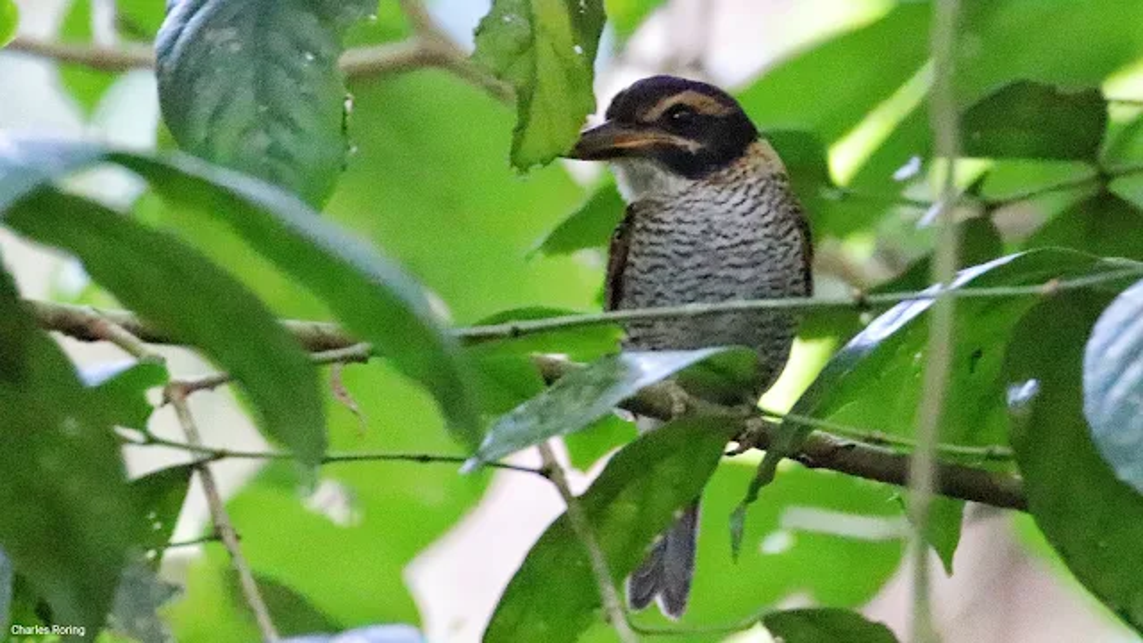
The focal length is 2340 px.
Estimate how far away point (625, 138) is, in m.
1.144
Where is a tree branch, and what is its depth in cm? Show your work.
Pixel: (643, 399)
Edge pixels: (36, 309), (1018, 479)
Span in the image = √((1018 - 36)² + (479 - 309)²) = 997 px
True span ≈ 35.2 cm
Distance from the camera = focal length · true span / span in the image = 2340 · 35.2 / 997 = 82.6 cm
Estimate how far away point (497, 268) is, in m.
1.145
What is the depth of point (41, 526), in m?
0.592
